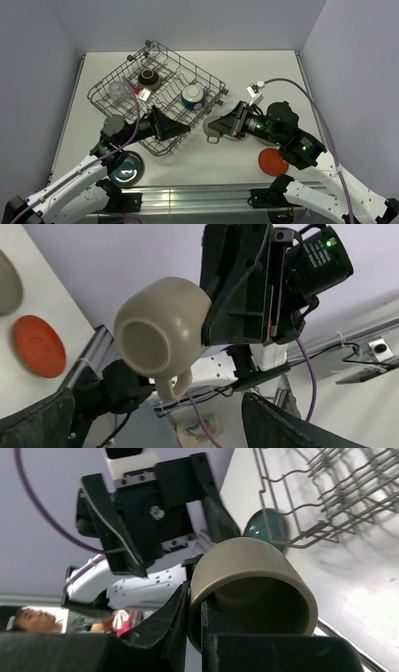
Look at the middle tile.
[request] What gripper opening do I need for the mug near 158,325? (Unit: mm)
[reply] The true width of the mug near 158,325 is 71 mm.
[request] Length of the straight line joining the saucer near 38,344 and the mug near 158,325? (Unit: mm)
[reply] The distance of the saucer near 38,344 from the mug near 158,325 is about 413 mm.
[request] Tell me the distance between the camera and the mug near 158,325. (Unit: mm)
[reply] From where the picture was taken, the mug near 158,325 is about 178 mm away.
